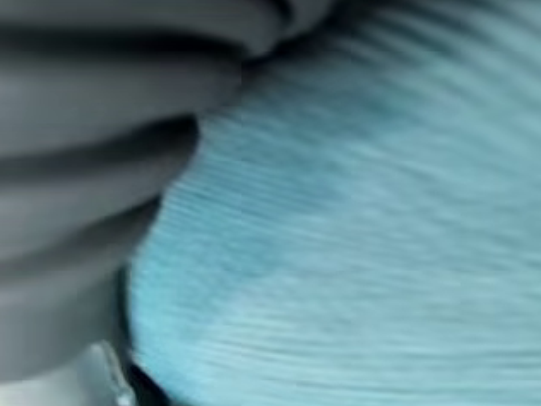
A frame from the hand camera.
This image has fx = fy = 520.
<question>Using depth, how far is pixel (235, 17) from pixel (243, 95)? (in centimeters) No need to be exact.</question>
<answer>~3 centimeters</answer>
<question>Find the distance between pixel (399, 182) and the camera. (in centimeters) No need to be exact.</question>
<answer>Looks like 8 centimeters.</answer>
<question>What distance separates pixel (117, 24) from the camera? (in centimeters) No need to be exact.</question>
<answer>Looks like 6 centimeters.</answer>
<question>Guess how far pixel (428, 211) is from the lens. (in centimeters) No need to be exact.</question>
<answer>8 centimeters or so.</answer>
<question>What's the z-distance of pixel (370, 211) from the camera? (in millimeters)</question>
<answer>Estimated at 85 millimeters.</answer>
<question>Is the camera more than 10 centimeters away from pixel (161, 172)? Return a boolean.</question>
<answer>false</answer>
